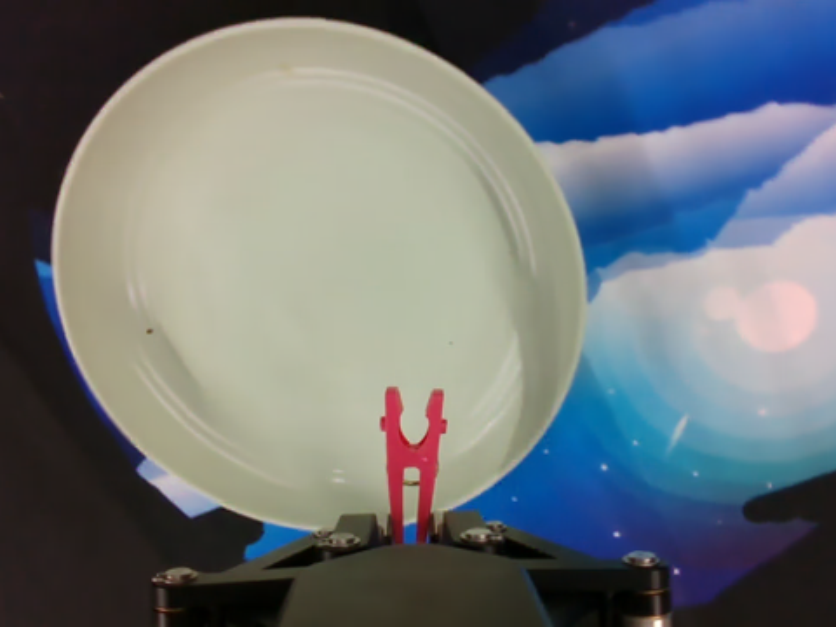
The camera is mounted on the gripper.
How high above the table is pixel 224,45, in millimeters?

27 mm.

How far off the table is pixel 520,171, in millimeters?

22 mm.

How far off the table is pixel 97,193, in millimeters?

21 mm.

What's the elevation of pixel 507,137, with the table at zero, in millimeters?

27 mm.

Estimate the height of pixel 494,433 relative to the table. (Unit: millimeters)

17 mm.

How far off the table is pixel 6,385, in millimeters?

0 mm.

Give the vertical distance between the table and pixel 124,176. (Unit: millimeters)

17 mm.

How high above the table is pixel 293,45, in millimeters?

22 mm.

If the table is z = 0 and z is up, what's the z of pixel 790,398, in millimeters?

0 mm.

